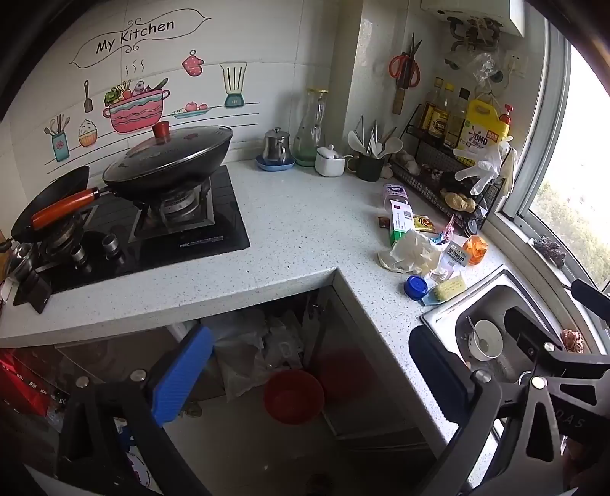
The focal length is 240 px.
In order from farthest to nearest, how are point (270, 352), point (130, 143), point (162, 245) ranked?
point (270, 352) > point (130, 143) > point (162, 245)

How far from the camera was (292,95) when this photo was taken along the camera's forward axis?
611 millimetres

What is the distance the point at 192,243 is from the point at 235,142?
1.444 ft

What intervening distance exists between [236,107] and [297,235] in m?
0.482

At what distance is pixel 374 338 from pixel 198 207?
16.40 inches

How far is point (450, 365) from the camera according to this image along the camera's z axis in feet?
0.216

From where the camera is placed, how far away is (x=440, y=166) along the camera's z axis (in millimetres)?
641

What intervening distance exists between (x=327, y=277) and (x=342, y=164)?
0.420 metres

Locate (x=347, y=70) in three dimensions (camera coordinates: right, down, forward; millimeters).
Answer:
(126, -572, 521)

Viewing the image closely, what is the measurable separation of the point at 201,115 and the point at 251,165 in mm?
230

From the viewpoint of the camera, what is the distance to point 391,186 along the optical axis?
0.589 meters

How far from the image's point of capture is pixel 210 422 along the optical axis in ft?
2.539

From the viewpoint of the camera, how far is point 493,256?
0.490 m

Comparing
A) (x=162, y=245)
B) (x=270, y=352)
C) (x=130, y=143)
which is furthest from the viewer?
(x=270, y=352)

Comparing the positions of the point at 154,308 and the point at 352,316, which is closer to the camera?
the point at 154,308

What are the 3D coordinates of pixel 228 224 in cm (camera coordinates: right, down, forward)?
(-14.5, -6.9, 42.1)

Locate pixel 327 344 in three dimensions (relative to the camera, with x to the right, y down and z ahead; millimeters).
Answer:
(53, 198, 529)

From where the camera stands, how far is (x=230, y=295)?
1.034 feet

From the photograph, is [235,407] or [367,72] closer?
[367,72]

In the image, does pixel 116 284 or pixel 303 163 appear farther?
pixel 303 163

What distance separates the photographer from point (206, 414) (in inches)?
31.39

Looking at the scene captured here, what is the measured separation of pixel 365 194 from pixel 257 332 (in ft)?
1.602

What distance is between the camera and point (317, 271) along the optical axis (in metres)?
0.367
